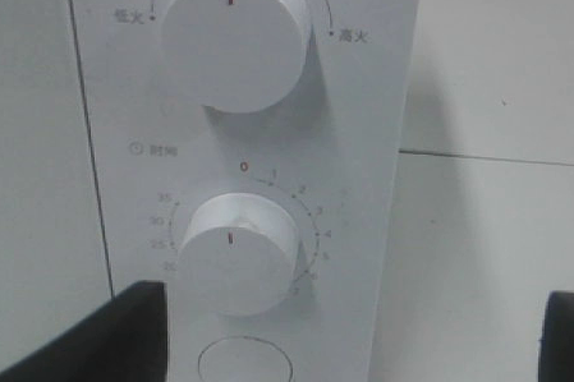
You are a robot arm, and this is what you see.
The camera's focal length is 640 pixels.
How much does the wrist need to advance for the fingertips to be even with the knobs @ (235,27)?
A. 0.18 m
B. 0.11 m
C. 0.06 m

C.

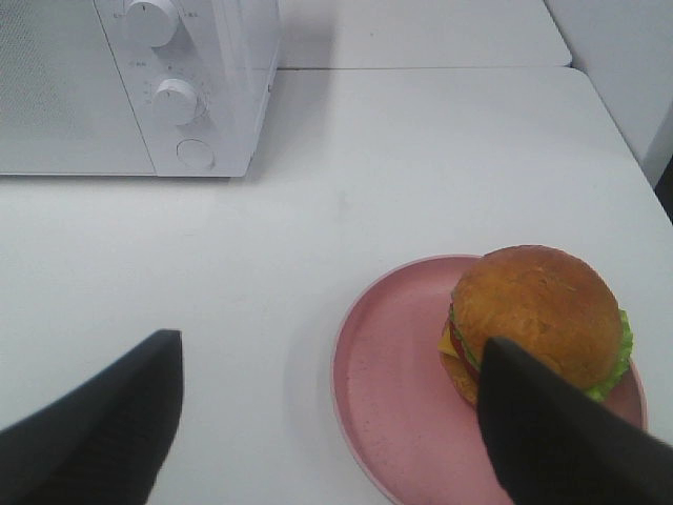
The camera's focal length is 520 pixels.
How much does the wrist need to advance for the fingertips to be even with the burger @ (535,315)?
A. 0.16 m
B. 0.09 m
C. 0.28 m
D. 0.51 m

A.

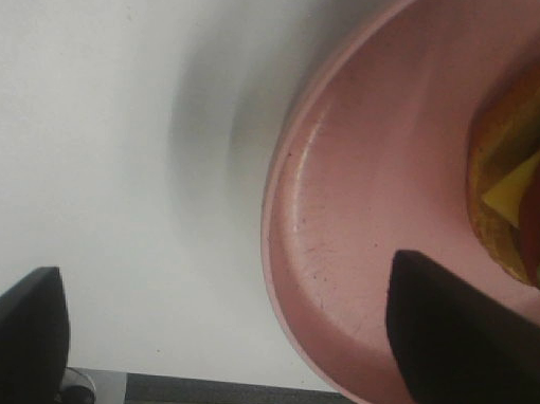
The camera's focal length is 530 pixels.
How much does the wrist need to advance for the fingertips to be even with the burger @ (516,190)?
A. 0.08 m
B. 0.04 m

A.

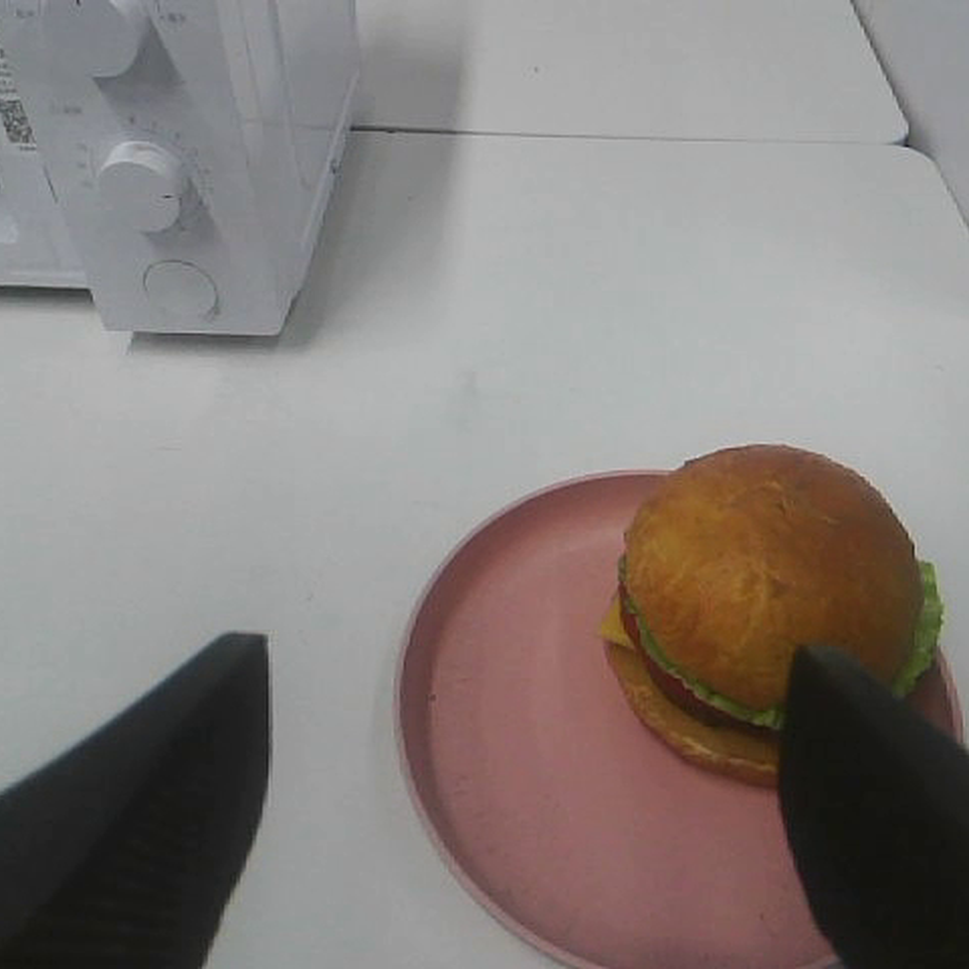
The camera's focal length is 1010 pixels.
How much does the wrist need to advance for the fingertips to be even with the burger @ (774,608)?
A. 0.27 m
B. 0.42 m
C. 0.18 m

C.

